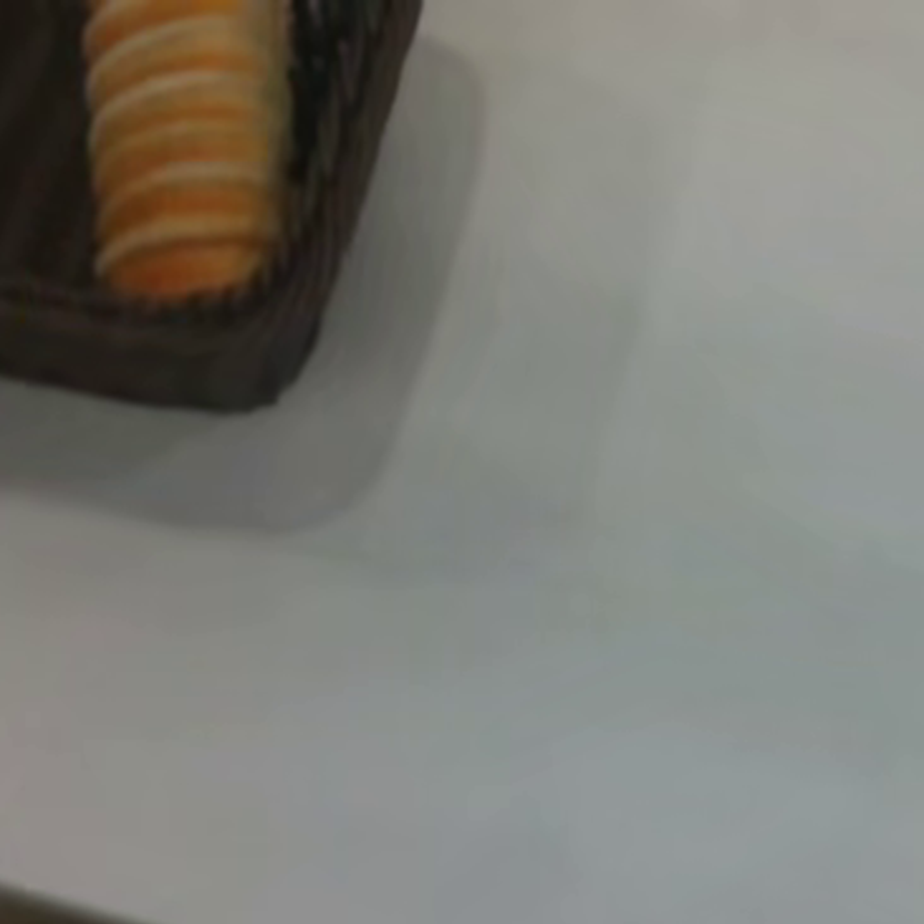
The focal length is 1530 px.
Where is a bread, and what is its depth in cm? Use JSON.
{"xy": [180, 127], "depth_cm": 44.0}
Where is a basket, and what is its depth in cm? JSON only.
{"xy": [142, 339], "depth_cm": 38.8}
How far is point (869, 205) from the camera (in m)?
0.522
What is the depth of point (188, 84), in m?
0.442
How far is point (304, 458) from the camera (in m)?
0.476
